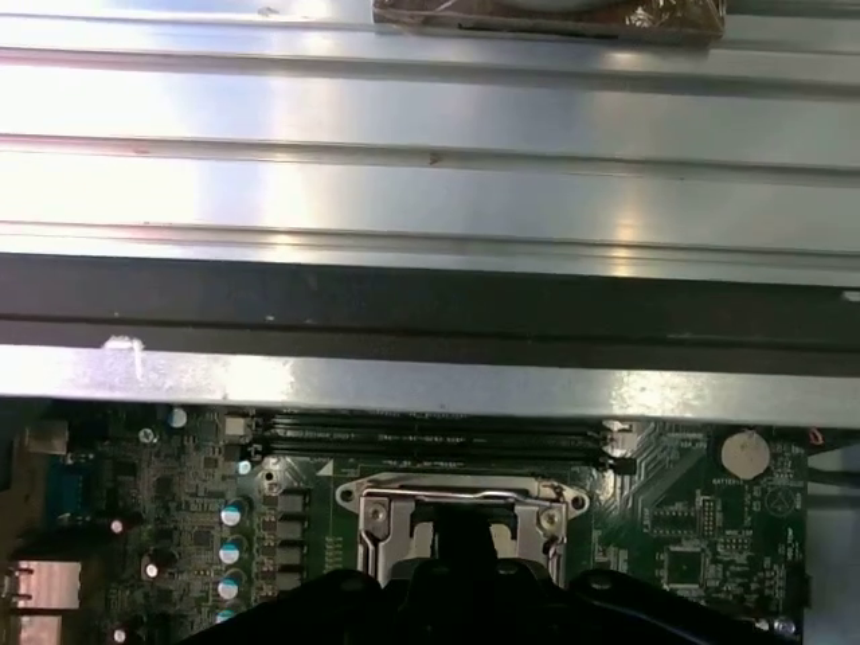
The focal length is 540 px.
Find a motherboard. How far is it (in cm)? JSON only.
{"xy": [186, 516], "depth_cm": 21.5}
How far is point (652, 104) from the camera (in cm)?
24.6
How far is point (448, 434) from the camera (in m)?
0.215
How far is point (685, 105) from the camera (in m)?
0.246
